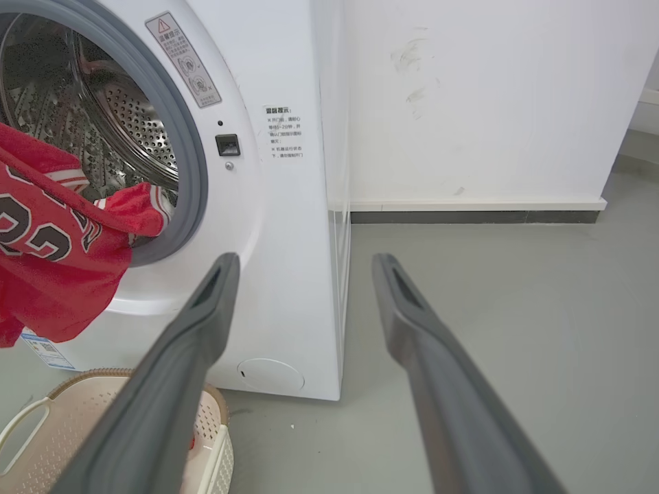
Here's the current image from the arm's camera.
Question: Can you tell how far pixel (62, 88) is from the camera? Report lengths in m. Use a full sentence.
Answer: As far as I can tell, pixel (62, 88) is 0.589 m from the camera.

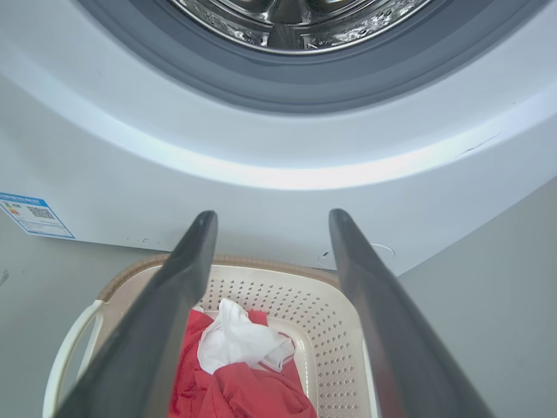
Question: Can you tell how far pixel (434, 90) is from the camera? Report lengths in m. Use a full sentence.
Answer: As far as I can tell, pixel (434, 90) is 0.222 m from the camera.

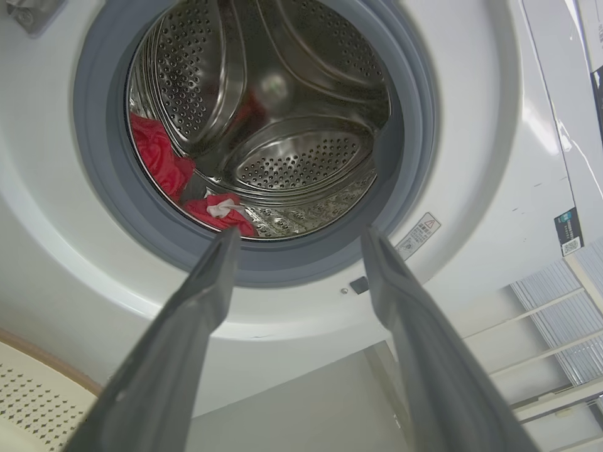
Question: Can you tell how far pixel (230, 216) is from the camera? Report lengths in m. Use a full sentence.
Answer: As far as I can tell, pixel (230, 216) is 0.484 m from the camera.

